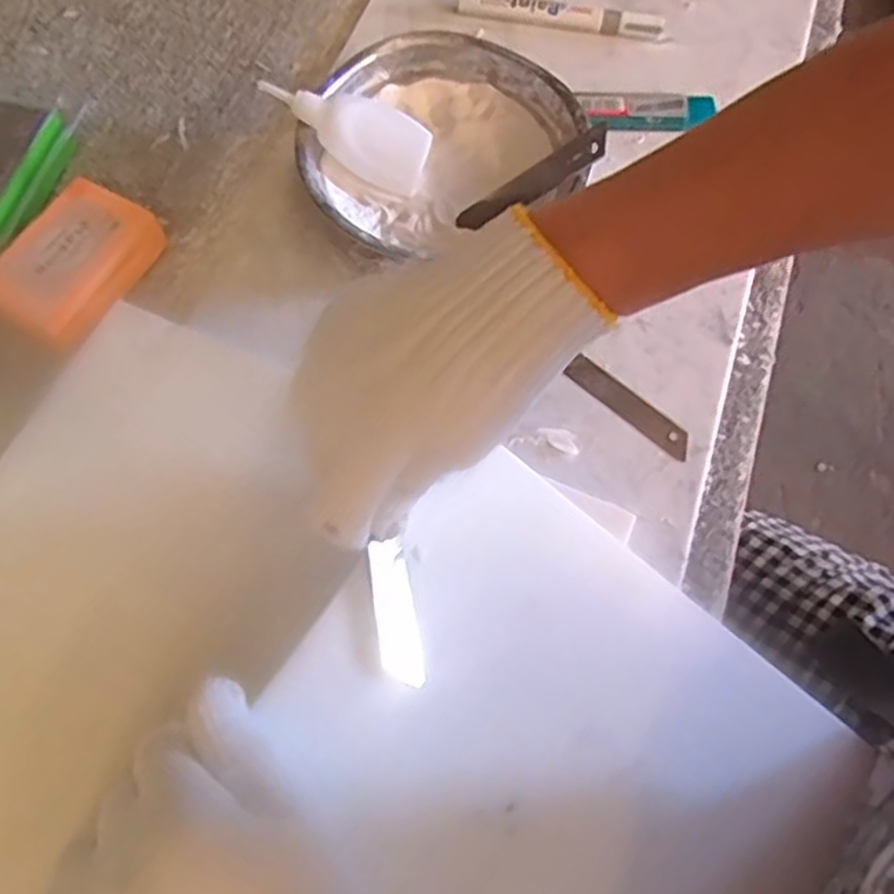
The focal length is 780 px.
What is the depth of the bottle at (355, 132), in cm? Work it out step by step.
Opposite edges: (258, 81), (422, 180)
True size ≈ 10.9 cm
Size in pixels = √((422 − 258)² + (180 − 81)²) = 192 px
Depth = focal length × true size / size in pixels = 780 × 10.9 / 192 = 44.3 cm
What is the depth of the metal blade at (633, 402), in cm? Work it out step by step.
Opposite edges: (571, 362), (687, 451)
True size ≈ 8.2 cm
Size in pixels = √((687 − 571)² + (451 − 362)²) = 146 px
Depth = focal length × true size / size in pixels = 780 × 8.2 / 146 = 43.8 cm
